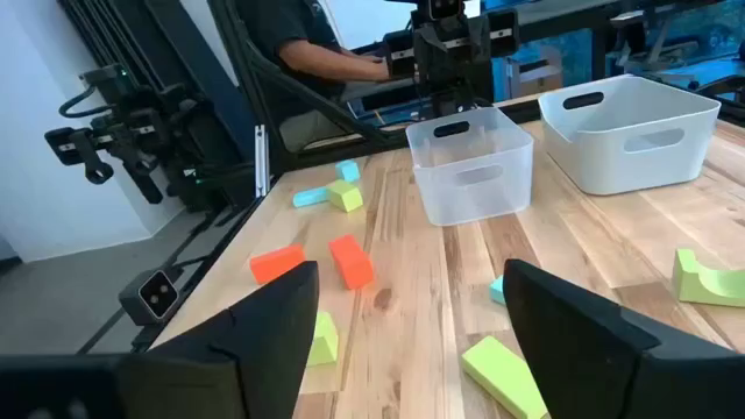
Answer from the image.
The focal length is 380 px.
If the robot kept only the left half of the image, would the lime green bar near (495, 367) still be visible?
No

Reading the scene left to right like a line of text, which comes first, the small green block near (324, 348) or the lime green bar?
The small green block

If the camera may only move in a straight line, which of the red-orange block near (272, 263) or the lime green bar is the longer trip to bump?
The red-orange block

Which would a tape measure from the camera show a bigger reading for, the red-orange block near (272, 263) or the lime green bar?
The red-orange block

